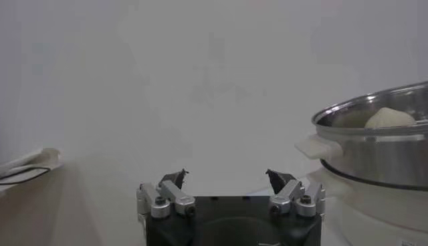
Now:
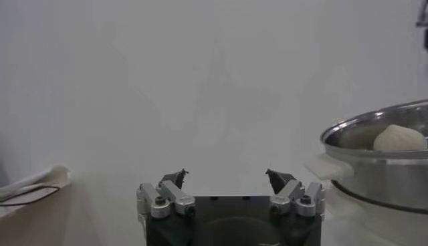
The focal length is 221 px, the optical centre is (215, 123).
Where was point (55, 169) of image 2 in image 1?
[45, 151]
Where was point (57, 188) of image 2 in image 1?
[48, 169]
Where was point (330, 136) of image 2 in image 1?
[322, 118]
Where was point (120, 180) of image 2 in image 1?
[112, 162]
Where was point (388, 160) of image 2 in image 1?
[377, 138]
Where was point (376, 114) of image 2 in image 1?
[368, 98]
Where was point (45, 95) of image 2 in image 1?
[33, 75]
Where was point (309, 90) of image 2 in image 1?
[304, 75]
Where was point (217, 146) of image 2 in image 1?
[210, 129]
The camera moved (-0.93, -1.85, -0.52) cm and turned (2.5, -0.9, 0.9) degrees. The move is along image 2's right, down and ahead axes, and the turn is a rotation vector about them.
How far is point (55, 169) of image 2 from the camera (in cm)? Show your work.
Match in image 1: (45, 151)
Lens distortion: small
Corrected for the turn = (45, 151) rotated by (-2.5, 0.9, -0.9) degrees = (50, 163)
Shift in y = 163 − 169 = -6 px, too small to triangulate
Depth ≈ 58.8 cm
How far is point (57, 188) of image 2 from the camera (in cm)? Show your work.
Match in image 1: (48, 169)
Lens distortion: small
Corrected for the turn = (48, 169) rotated by (-2.5, 0.9, -0.9) degrees = (53, 181)
Shift in y = 181 − 188 = -7 px, too small to triangulate
Depth ≈ 54.9 cm
